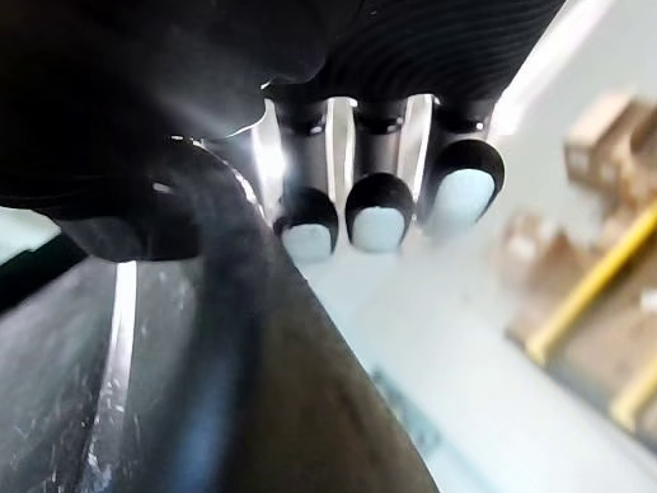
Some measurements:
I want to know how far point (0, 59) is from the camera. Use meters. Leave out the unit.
0.045
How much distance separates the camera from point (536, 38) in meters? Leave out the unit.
0.085
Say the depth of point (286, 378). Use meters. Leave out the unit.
0.060
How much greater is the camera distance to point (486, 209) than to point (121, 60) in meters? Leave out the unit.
0.074
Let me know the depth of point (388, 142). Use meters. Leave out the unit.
0.125
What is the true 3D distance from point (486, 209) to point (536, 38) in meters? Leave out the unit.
0.052
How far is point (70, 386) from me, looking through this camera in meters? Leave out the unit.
0.114
